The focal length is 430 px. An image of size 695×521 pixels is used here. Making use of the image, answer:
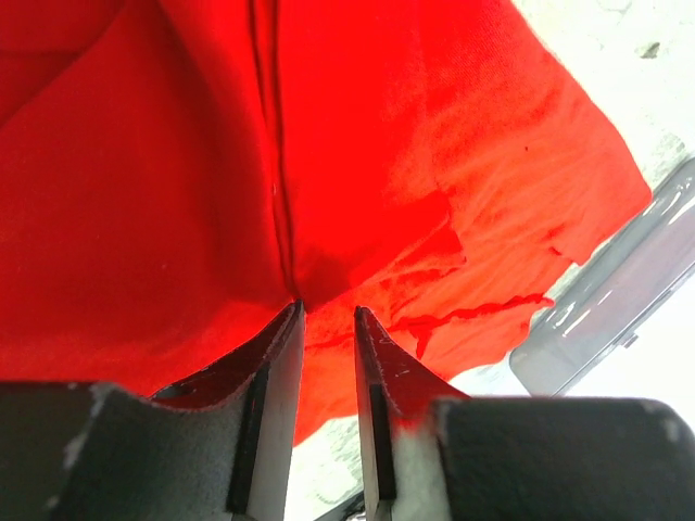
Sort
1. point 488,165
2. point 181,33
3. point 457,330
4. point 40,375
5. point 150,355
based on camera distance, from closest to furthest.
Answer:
point 181,33 < point 40,375 < point 150,355 < point 488,165 < point 457,330

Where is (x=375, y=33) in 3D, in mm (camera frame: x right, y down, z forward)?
(7, -58, 105)

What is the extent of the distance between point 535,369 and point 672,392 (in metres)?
0.264

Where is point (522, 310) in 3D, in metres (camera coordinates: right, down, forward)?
(0.183, 0.049, 0.439)

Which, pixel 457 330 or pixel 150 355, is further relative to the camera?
pixel 457 330

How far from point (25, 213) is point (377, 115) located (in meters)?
0.089

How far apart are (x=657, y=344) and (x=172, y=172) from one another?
35.10 inches

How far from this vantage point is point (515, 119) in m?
0.175

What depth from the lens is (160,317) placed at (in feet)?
0.410

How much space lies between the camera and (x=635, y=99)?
0.906ft

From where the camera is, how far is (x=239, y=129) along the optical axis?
0.105 meters

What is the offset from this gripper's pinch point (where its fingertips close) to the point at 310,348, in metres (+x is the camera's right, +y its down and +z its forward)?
(-0.011, 0.024, 0.057)

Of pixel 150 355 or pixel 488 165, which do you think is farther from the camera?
pixel 488 165

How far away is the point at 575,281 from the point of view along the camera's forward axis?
584mm

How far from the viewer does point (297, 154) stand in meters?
0.120

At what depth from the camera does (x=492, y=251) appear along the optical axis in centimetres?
28.0

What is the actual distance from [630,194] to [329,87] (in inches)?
14.89

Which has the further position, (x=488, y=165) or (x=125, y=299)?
(x=488, y=165)

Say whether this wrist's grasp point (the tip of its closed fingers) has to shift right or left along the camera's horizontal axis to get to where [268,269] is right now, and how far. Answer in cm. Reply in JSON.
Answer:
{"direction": "left", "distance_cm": 2.0}

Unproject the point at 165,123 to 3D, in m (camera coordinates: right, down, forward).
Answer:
(-0.041, -0.032, 0.097)

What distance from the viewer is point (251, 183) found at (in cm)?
11.7

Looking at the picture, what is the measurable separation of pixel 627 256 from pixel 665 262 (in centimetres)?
9.1

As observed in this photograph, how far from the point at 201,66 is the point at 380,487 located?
90 millimetres

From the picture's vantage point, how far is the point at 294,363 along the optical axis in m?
0.129

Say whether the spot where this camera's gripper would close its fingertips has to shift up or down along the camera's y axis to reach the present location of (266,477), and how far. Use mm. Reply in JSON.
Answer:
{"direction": "down", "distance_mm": 27}

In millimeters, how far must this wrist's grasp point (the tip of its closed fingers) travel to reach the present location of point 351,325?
59

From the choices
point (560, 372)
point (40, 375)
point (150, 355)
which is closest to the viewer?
point (40, 375)
